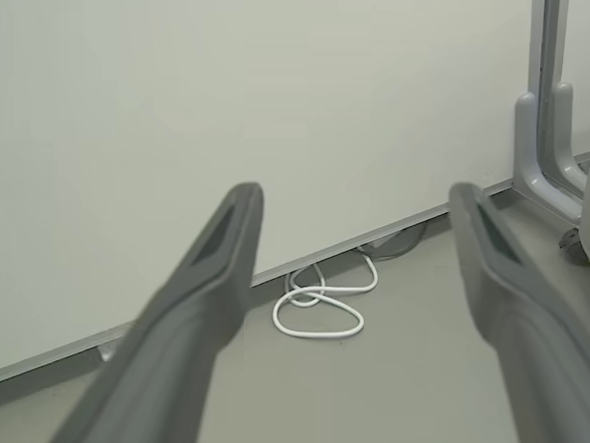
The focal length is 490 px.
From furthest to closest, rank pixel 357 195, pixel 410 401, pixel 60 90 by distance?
pixel 357 195 > pixel 410 401 > pixel 60 90

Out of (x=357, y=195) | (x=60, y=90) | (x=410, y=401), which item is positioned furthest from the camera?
(x=357, y=195)

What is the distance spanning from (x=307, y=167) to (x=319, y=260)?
238mm

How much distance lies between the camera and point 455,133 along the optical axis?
761 millimetres

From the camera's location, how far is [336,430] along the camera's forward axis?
2.097 ft

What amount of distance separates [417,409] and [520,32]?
574mm

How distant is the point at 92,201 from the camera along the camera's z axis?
0.658m

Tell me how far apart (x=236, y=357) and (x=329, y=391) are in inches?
6.37

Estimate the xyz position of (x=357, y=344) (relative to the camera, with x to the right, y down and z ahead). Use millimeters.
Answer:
(95, 181, 737)

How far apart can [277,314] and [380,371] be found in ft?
0.667

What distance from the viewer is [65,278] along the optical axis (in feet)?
2.314

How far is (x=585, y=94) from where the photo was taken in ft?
2.610

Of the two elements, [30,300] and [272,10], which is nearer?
[272,10]

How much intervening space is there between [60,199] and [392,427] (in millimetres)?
499

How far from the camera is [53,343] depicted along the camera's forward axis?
0.754m

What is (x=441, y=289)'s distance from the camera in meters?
0.787

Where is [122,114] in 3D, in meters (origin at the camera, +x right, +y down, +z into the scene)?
(-0.205, -0.130, 0.610)

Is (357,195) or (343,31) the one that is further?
(357,195)

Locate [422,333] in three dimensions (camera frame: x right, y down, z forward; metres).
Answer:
(0.190, 0.167, 0.726)

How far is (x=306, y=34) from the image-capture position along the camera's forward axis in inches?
24.14

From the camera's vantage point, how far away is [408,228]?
2.992 ft

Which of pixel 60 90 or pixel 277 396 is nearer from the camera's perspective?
pixel 60 90

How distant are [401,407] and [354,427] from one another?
64 millimetres
